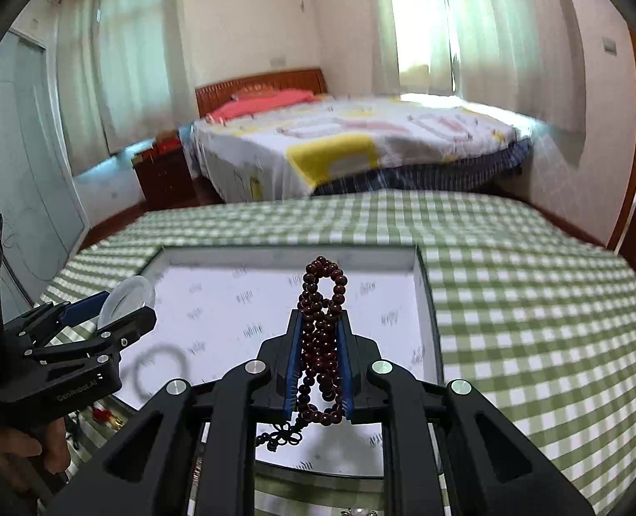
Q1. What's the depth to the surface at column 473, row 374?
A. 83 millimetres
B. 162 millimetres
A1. B. 162 millimetres

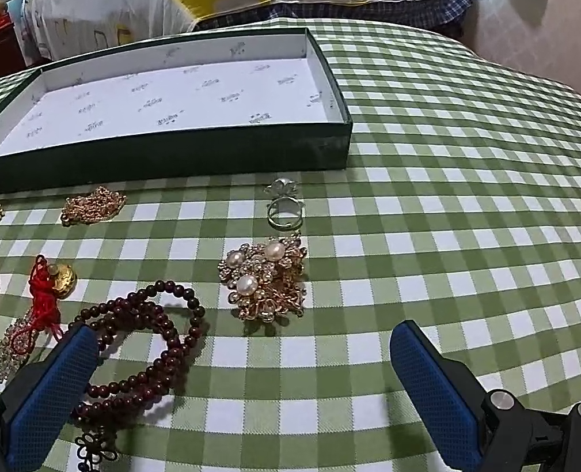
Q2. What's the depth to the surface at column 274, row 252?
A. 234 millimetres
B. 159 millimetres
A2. B. 159 millimetres

